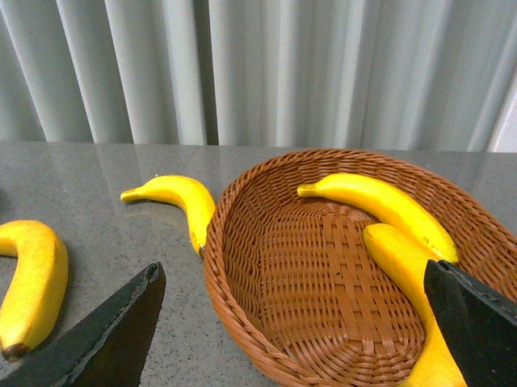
Would the banana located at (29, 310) be on the left or right hand side of a person looking over the camera's shoulder?
left
From the camera's view, to sweep the banana away from the gripper, do you sweep to the right?
no
